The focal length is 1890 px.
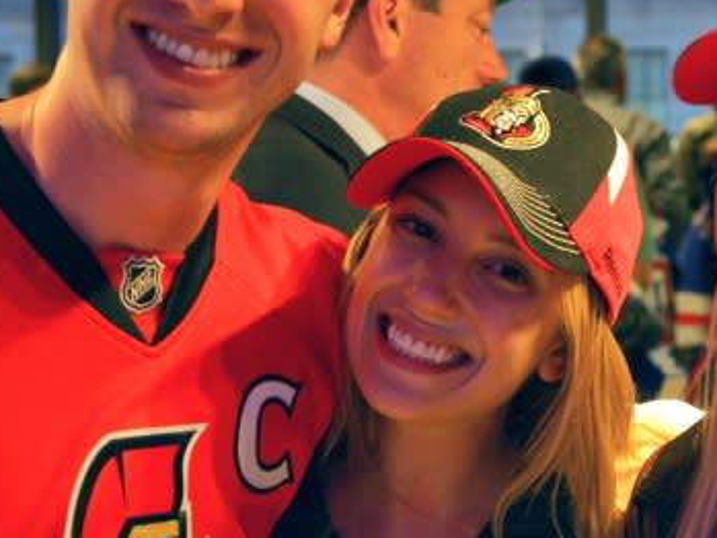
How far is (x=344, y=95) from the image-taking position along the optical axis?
116 inches

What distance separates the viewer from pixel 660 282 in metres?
6.86

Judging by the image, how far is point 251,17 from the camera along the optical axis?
1804mm

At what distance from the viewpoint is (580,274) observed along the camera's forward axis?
6.46 feet

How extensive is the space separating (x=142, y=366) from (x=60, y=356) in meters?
0.09

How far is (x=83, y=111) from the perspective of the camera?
178cm

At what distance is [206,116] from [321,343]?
36 centimetres

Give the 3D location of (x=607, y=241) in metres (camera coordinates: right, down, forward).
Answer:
(0.26, -0.03, 1.98)

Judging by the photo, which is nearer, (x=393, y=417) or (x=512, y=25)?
(x=393, y=417)

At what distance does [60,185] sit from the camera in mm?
1785

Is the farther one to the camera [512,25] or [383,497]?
[512,25]

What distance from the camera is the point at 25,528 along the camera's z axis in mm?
1667

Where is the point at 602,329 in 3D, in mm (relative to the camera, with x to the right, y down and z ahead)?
(264, 66, 2037)

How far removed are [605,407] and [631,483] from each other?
3.6 inches

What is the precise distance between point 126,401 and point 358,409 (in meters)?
0.37

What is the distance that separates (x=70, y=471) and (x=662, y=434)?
2.60 feet

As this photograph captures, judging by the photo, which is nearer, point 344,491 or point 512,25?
point 344,491

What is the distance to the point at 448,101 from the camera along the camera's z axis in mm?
2098

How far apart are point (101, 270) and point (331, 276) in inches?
15.6

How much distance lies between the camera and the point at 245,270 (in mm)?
1967

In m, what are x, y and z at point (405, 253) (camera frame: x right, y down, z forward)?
(0.05, -0.02, 2.00)
